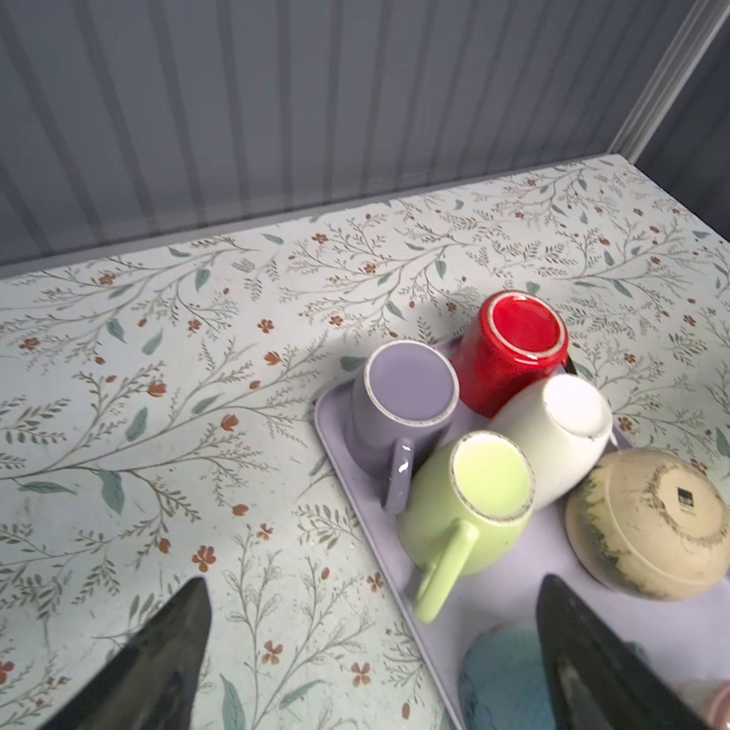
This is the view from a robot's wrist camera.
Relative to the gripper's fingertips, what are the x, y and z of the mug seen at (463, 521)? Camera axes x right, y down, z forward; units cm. (5.6, 3.7, 15.4)
